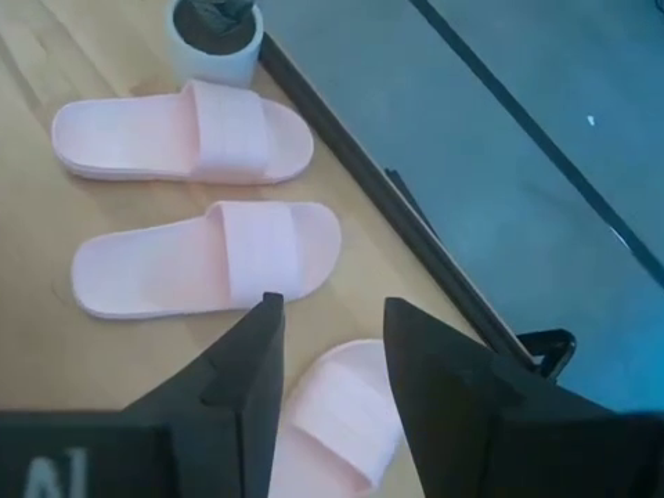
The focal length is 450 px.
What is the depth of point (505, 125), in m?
1.745
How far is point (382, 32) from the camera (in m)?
1.743
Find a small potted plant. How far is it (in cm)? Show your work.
Location: (213, 26)
Endpoints: (169, 43), (260, 43)
Apparent size = 260 − 169 = 91 px
Actual size ≈ 8.9 cm
Distance from the camera = focal length × actual size / apparent size = 450 × 8.9 / 91 = 44.0 cm
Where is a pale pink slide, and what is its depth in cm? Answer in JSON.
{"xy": [339, 437], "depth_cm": 37.1}
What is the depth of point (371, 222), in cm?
49.8
